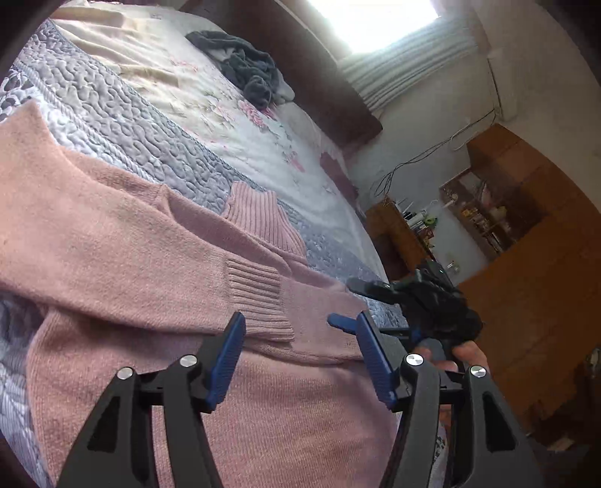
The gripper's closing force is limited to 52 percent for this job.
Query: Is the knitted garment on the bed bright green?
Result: No, the knitted garment is pink.
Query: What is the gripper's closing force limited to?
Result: The closing force is limited to 52 percent.
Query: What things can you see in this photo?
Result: I can see a knitted garment, a bed with a quilt and a floral sheet, a dark bundle of cloth, a window with a curtain, wooden furniture, two grippers and a person's hand.
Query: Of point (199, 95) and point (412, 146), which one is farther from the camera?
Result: point (412, 146)
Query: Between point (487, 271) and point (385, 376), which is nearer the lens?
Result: point (385, 376)
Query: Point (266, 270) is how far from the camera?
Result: around 28.3 cm
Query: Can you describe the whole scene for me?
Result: This is a bedroom seen through a wide, tilted camera view, with a pink knitted garment laid out and partly folded on a bed. Black gripper jaws with blue parts are near the garment, and a hand is holding a second gripper on the right. Behind them are a bright window with a curtain, hanging wires, and wooden furniture with small items on its shelves.
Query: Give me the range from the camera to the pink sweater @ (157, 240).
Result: around 17.0 cm
